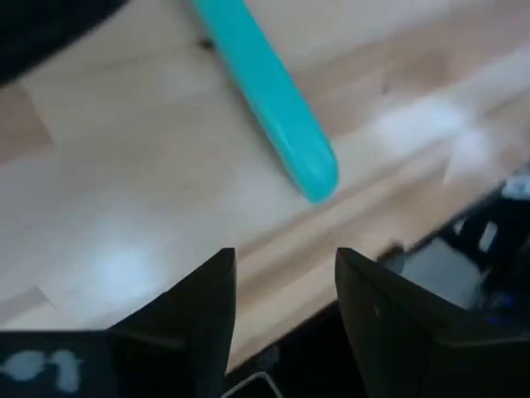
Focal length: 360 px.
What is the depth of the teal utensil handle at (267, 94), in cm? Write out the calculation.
True size ≈ 1.7 cm
Edges: (249, 105), (292, 80)
Apparent size = √((292 − 249)² + (105 − 80)²) = 50 px
Distance from the camera = focal length × true size / apparent size = 360 × 1.7 / 50 = 12.2 cm
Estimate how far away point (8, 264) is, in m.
0.11
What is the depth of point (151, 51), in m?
0.10
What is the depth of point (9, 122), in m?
0.09
